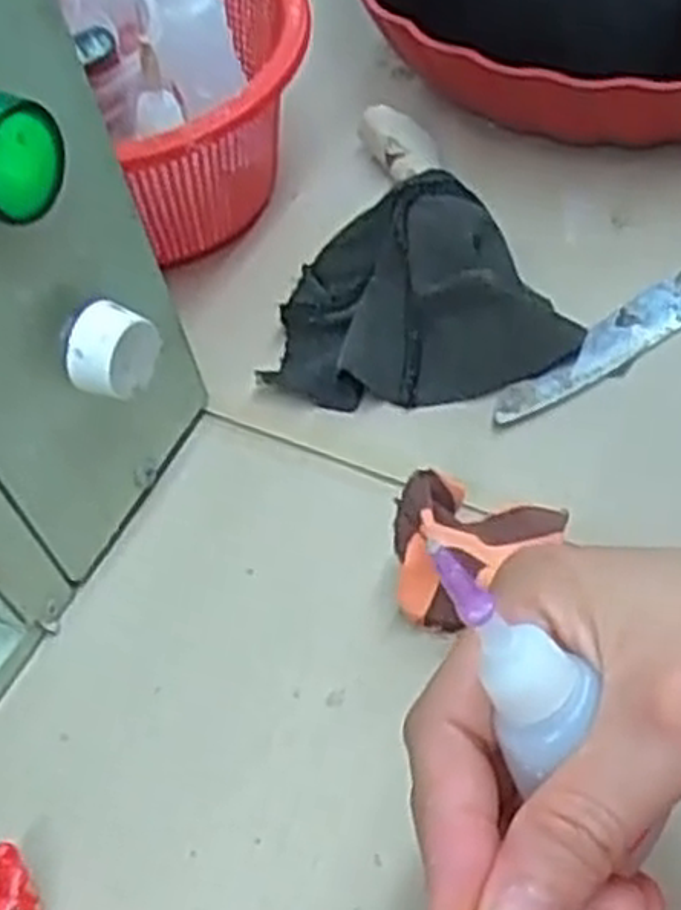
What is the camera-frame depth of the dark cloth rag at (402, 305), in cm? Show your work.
Opposite edges: (265, 382), (486, 206)
Actual size parallel to the image plane ≈ 10.2 cm
Size in pixels = √((486 − 265)² + (382 − 206)²) = 283 px
Focal length ≈ 1090 px
Distance = focal length × actual size ÷ size in pixels = 1090 × 10.2 ÷ 283 = 39.3 cm
